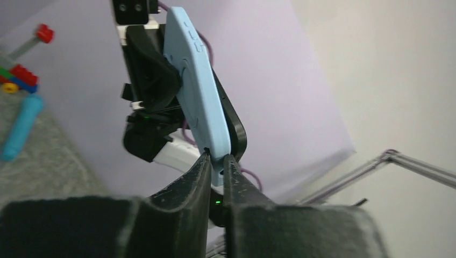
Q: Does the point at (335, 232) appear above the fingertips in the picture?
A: no
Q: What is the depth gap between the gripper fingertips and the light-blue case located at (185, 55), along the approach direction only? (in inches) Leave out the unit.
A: 3.2
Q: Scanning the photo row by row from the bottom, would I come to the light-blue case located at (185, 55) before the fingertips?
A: no
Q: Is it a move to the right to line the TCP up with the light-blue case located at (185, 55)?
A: no
